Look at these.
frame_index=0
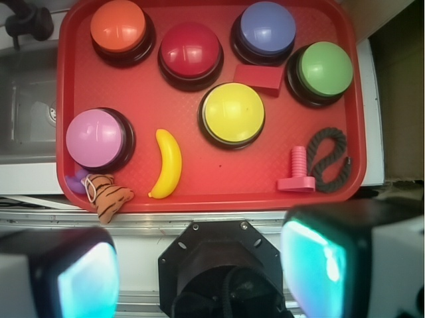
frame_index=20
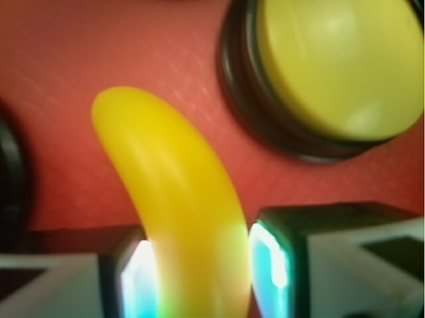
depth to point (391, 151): 10.3 centimetres
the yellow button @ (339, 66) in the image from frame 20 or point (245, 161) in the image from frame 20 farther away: point (245, 161) in the image from frame 20
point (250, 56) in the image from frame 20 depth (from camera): 7.0 centimetres
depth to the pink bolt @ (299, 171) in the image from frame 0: 27.9 centimetres
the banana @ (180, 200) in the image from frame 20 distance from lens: 6.5 centimetres
